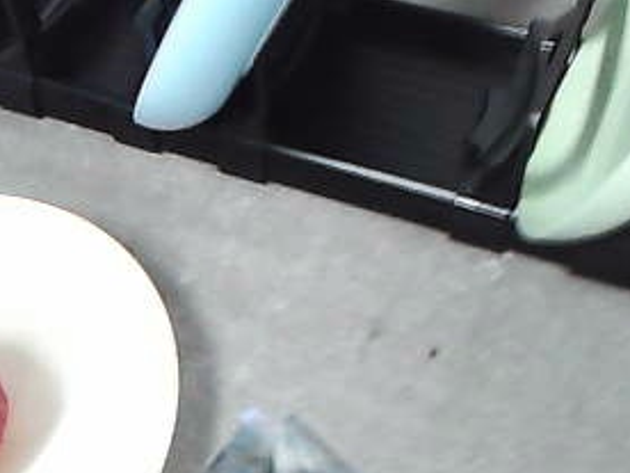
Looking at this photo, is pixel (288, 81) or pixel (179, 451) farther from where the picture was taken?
pixel (288, 81)
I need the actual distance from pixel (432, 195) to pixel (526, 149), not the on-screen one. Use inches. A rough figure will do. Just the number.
2
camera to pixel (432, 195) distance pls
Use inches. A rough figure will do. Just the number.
17
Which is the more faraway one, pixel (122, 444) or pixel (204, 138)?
pixel (204, 138)
